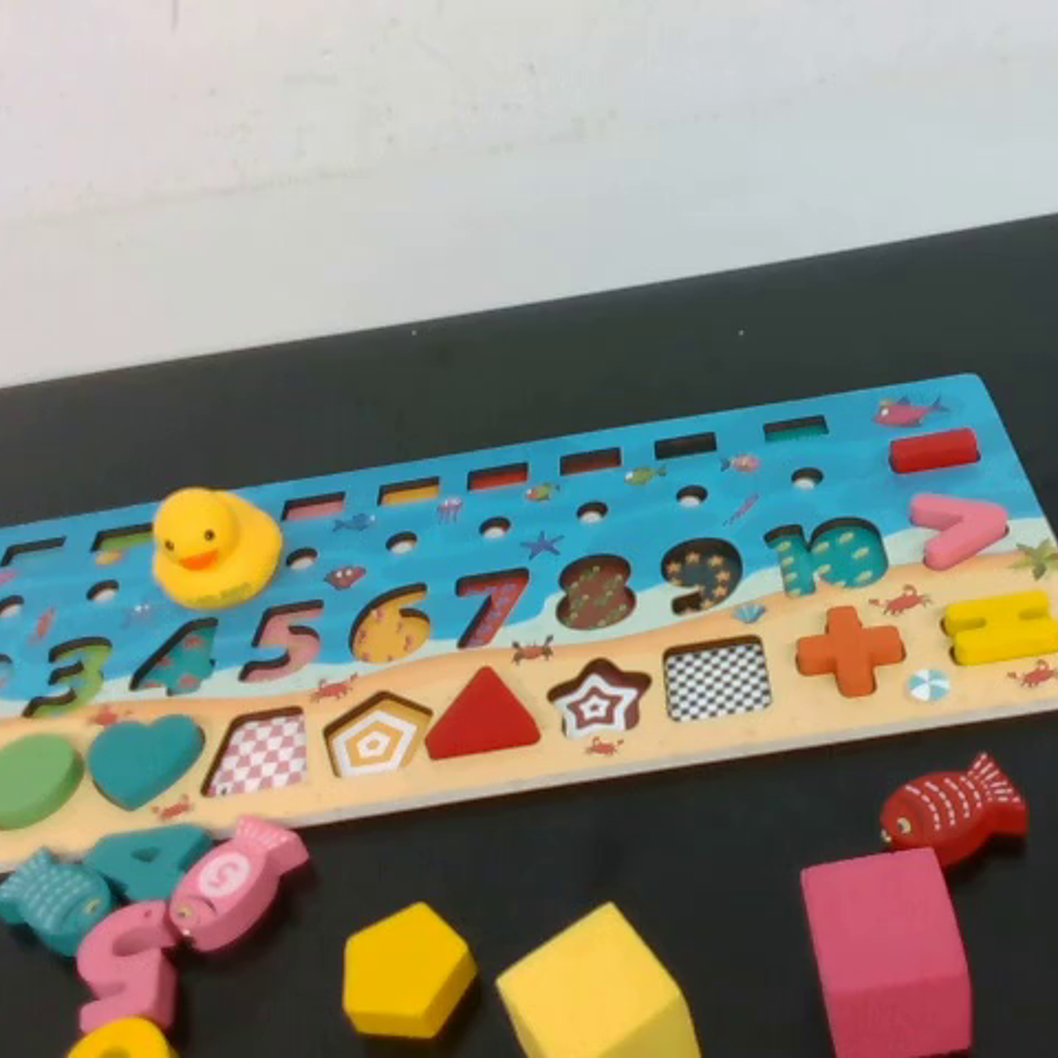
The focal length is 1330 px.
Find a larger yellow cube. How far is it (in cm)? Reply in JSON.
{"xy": [596, 995], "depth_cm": 31.3}
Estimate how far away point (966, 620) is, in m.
0.428
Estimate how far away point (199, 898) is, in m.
0.386
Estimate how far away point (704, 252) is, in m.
0.672
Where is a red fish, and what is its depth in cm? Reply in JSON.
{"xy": [953, 807], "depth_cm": 36.9}
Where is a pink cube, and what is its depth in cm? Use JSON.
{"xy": [884, 955], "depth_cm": 30.0}
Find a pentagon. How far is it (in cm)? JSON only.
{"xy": [408, 968], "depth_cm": 35.3}
